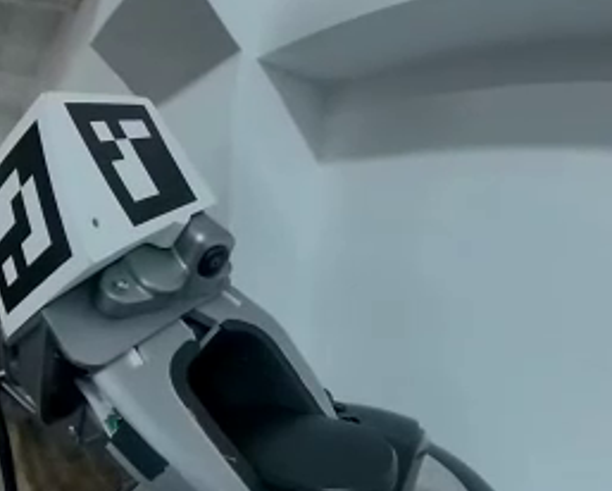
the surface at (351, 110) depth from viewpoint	64.9 cm.
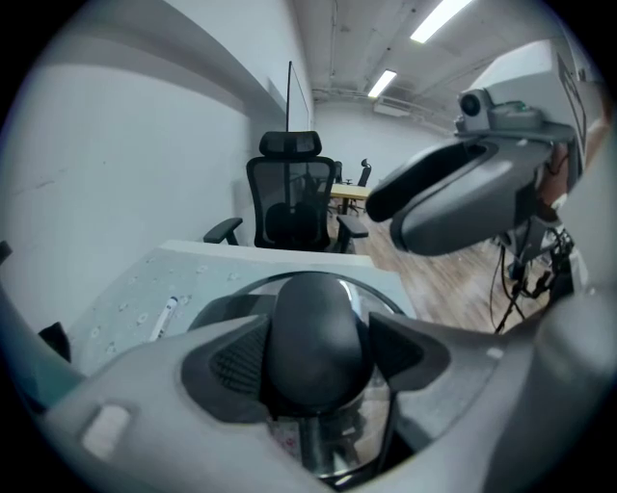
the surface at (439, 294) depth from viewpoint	110.8 cm.
